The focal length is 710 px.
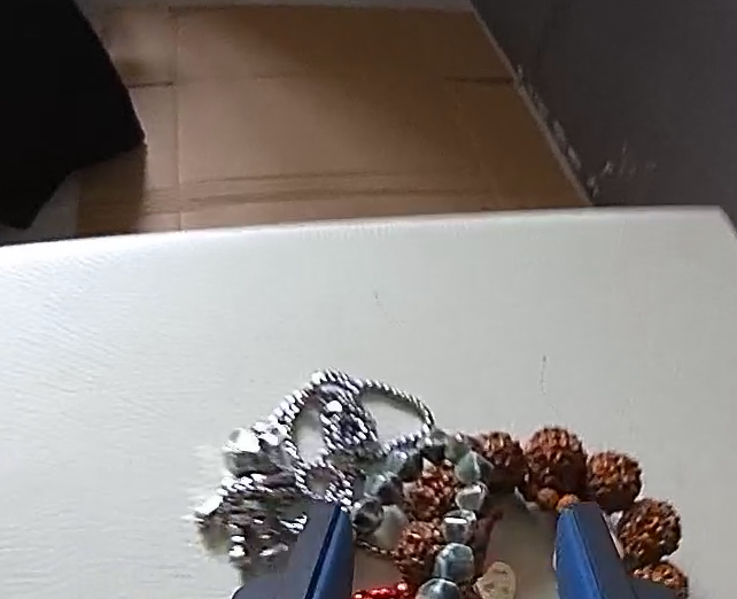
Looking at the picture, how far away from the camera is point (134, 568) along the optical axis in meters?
0.17

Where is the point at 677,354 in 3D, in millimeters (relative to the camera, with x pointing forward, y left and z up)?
(238, -112, -19)

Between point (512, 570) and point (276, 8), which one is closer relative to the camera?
point (512, 570)

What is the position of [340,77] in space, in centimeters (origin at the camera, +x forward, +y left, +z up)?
(105.7, 4.8, 34.3)

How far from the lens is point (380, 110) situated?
102.1cm

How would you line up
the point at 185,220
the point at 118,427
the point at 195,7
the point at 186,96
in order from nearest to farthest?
the point at 118,427 < the point at 185,220 < the point at 186,96 < the point at 195,7

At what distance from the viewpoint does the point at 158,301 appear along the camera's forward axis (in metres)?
0.22

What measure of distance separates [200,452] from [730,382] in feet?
0.60

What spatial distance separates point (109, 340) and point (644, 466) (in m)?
0.17

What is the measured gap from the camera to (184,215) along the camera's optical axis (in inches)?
32.83

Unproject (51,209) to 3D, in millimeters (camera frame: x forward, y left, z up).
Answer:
(808, 394, 114)

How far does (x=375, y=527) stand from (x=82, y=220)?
2.414ft

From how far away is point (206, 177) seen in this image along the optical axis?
88.1 cm

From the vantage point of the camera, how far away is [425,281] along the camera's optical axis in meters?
0.24

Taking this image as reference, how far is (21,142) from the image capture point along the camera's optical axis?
0.70m

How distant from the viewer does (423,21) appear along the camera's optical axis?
1.21 m

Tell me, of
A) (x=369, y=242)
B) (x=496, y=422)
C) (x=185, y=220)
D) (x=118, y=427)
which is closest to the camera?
(x=118, y=427)

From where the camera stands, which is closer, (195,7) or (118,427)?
(118,427)

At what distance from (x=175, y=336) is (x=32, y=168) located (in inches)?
25.58

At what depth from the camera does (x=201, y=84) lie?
99.9 centimetres

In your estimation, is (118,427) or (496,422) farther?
(496,422)

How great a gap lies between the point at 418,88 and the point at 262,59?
0.25m

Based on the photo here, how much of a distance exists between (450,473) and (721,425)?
110mm
